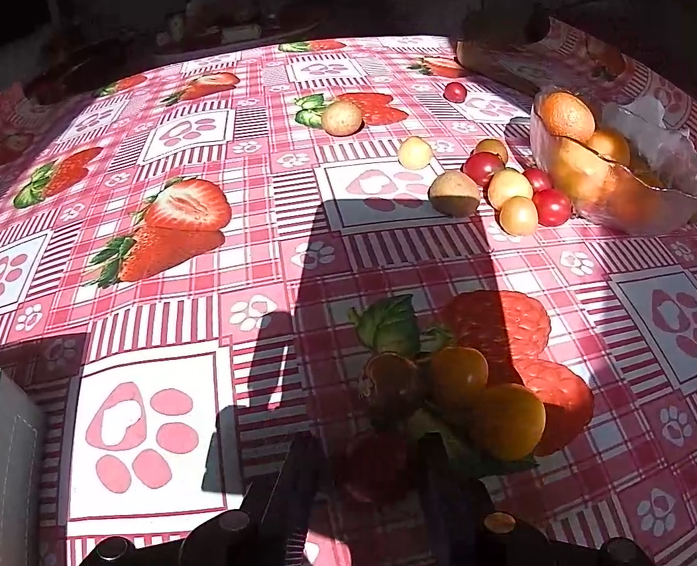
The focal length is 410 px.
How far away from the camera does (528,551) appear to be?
2.30 inches

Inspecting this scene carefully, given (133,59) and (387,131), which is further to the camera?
(133,59)

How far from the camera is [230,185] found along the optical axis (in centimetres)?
23.0

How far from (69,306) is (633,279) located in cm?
28.6

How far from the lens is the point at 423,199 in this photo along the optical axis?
21.5 centimetres

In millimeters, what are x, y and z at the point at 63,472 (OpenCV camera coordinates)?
(-107, 65, 112)

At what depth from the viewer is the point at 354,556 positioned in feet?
0.32

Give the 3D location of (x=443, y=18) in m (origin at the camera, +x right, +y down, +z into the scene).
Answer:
(0.384, -1.156, 1.468)

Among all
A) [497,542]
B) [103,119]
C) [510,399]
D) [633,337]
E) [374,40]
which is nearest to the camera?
[497,542]

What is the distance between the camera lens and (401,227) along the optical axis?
0.646 feet

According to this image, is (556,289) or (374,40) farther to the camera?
(374,40)

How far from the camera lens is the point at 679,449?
111mm

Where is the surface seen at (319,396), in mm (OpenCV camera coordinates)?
(-10, 38, 136)

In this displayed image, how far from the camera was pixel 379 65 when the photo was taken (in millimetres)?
392

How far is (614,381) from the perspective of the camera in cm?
13.5

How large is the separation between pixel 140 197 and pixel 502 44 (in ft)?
1.72

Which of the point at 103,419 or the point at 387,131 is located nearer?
the point at 103,419

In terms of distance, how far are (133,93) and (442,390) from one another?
1.518 ft

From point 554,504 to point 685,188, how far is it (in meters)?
0.22

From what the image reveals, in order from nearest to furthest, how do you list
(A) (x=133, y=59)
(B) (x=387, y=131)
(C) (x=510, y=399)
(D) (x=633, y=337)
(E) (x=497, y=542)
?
1. (E) (x=497, y=542)
2. (C) (x=510, y=399)
3. (D) (x=633, y=337)
4. (B) (x=387, y=131)
5. (A) (x=133, y=59)

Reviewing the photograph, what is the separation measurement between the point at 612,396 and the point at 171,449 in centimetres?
16.4

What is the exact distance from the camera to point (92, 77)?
2.33 meters

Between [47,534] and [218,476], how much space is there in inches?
2.92
